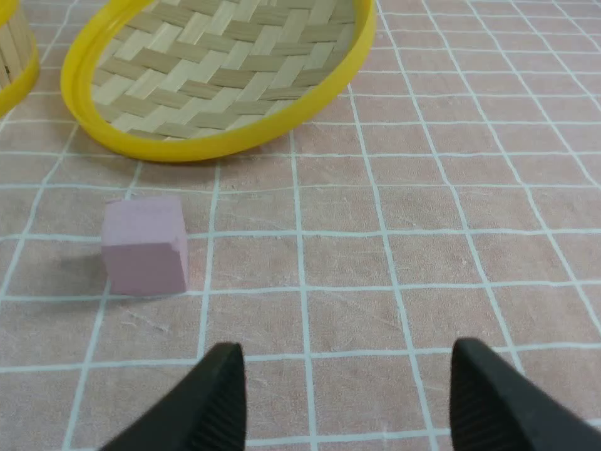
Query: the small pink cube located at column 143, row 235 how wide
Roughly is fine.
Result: 4 cm.
